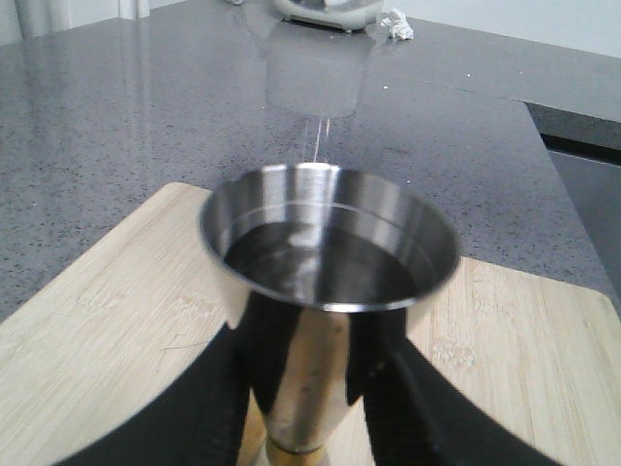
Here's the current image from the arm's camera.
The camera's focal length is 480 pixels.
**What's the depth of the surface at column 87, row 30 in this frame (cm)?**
62.3 cm.

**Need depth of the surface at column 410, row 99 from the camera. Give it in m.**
Roughly 0.604 m.

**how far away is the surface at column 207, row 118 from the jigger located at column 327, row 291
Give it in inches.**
I'd say 14.4 in.

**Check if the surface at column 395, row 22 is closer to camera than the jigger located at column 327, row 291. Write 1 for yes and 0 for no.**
0

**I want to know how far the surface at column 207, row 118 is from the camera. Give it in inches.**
Its depth is about 17.6 in.

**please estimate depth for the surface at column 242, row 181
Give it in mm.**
Estimated at 102 mm.

